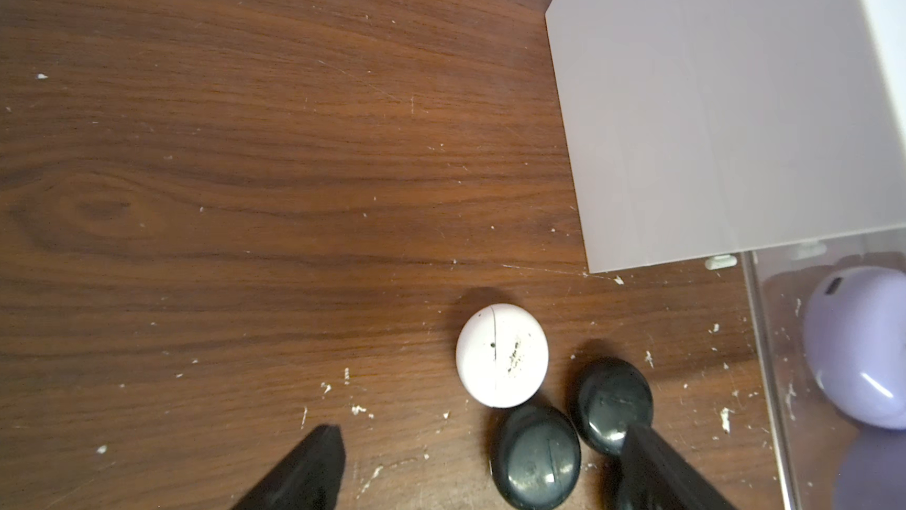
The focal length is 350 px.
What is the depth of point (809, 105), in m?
0.10
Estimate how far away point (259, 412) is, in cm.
16.5
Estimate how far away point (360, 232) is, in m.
0.19
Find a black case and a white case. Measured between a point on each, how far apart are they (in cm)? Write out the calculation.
Black case: pixel (537, 458), depth: about 17.3 cm
White case: pixel (503, 361), depth: about 17.7 cm
Offset in the image plane: about 4.6 cm
Depth offset = 17.7 - 17.3 = 0.4 cm
Total distance = sqrt(offset in the image plane^2 + depth offset^2) = sqrt(4.6^2 + 0.4^2) = 4.6 cm
